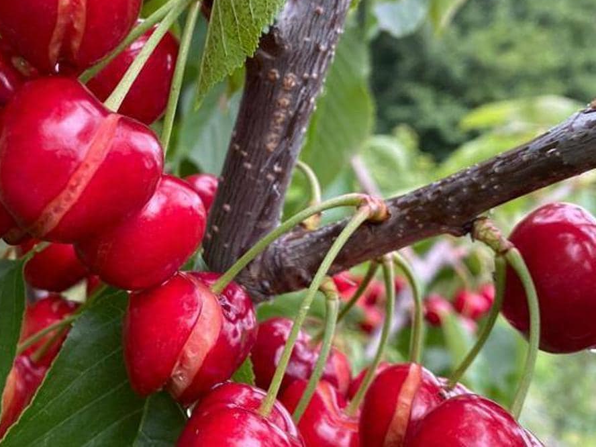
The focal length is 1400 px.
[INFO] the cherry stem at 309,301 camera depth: 21.2 cm.
